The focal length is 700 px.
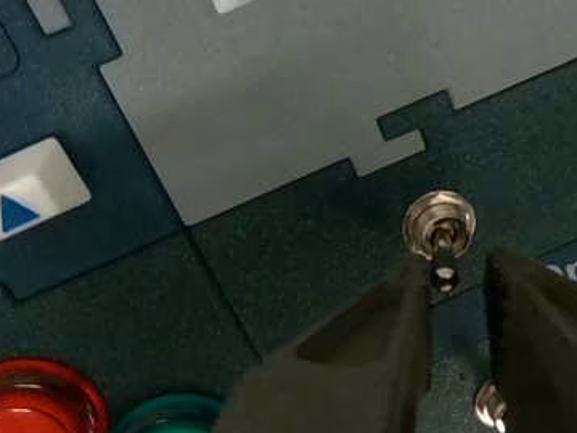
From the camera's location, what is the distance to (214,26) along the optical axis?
137mm

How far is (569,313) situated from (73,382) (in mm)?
109

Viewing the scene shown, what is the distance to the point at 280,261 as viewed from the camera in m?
0.157

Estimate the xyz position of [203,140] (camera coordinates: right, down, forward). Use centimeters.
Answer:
(-1.7, -1.6, 14.6)

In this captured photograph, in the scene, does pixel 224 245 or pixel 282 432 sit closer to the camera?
pixel 282 432

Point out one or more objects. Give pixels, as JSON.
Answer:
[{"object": "bottom switch", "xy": [487, 408]}]

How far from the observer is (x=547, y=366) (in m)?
0.094

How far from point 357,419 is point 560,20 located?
10.3cm

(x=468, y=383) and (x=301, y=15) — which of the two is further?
(x=468, y=383)

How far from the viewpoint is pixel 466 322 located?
16.6 cm

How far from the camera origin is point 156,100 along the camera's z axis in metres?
0.142

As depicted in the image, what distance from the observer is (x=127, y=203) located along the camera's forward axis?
150 millimetres

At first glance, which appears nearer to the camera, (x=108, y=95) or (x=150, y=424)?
(x=108, y=95)

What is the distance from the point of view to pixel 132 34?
0.137 metres

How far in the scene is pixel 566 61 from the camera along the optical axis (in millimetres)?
142

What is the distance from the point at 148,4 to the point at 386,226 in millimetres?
67

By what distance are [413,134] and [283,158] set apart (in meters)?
0.028

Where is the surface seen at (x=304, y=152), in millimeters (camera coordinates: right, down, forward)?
(4, -14, 148)
